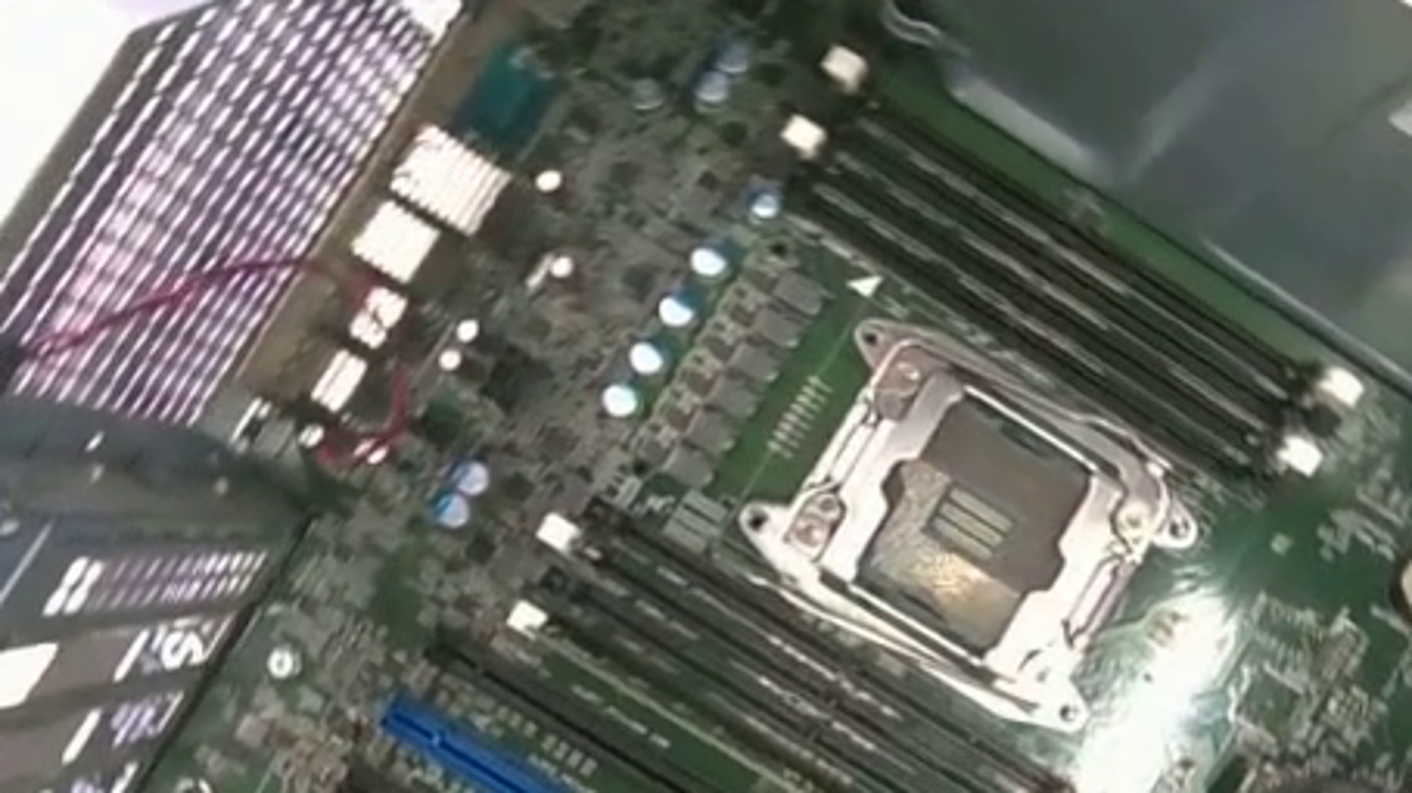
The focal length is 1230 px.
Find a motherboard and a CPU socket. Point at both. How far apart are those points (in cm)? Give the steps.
Motherboard: at (853, 542), depth ≈ 31.0 cm
CPU socket: at (971, 527), depth ≈ 31.7 cm
Offset across the image ≈ 3.1 cm
Depth offset = 31.7 - 31.0 = 0.7 cm
Straight-line distance = √(offset across the image² + depth offset²) = √(3.1² + 0.7²) = 3.2 cm
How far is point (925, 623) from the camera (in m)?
0.316
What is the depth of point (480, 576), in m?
0.312
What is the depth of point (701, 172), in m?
0.316
